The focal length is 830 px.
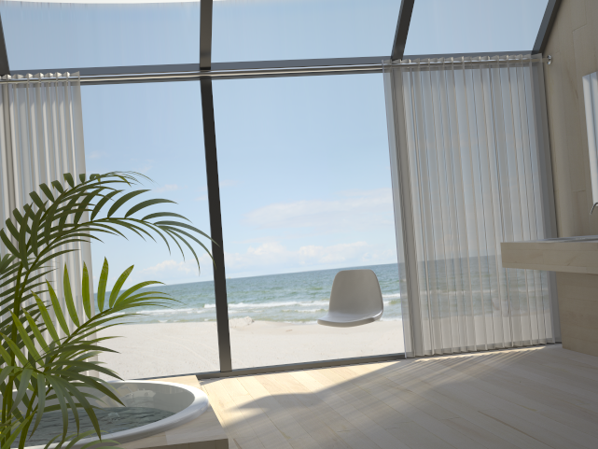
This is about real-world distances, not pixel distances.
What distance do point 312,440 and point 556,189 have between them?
316cm

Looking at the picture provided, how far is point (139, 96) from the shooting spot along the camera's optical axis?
15.7 m

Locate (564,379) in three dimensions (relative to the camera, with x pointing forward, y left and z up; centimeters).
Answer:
(484, -152, -89)

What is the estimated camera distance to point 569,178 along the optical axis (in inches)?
233

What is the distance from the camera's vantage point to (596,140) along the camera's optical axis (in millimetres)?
5503

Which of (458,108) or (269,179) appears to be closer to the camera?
(458,108)

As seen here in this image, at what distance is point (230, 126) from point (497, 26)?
17.9ft

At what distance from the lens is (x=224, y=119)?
15959 mm

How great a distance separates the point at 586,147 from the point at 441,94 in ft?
3.40

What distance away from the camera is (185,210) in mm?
15799

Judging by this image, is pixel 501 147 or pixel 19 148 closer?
pixel 19 148

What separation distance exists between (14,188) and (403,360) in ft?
9.45

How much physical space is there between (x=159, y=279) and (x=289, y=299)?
2.52m

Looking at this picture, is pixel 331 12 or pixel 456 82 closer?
pixel 456 82

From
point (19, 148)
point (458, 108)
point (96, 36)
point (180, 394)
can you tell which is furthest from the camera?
point (96, 36)

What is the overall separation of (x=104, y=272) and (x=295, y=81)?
577 inches

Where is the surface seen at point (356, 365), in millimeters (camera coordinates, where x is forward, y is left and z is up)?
(5760, -397, -972)

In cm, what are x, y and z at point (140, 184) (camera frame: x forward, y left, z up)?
(1562, 303, 77)

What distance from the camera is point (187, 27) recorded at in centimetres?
1588

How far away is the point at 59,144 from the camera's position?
534 centimetres

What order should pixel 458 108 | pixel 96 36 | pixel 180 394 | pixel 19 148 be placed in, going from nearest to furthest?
pixel 180 394
pixel 19 148
pixel 458 108
pixel 96 36

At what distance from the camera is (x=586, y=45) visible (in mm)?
5574

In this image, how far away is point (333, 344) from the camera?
16070 mm
